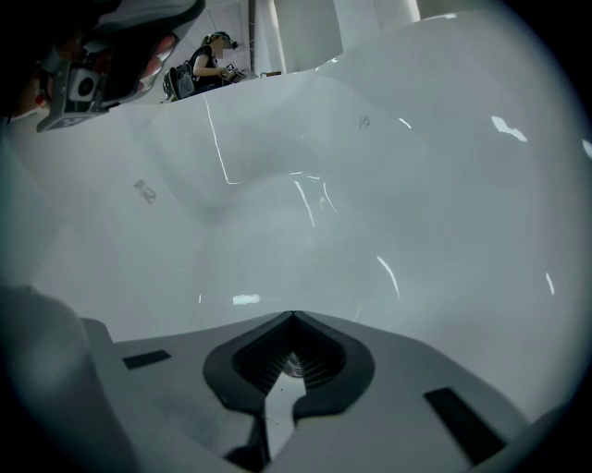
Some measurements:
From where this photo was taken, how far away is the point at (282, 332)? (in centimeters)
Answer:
9.0 cm
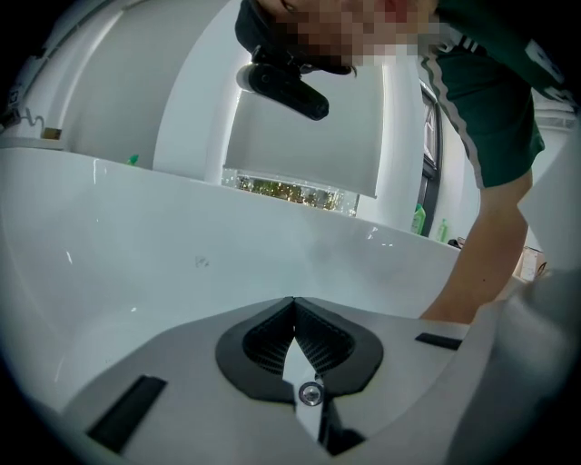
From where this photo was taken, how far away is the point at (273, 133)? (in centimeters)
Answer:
51.8 cm
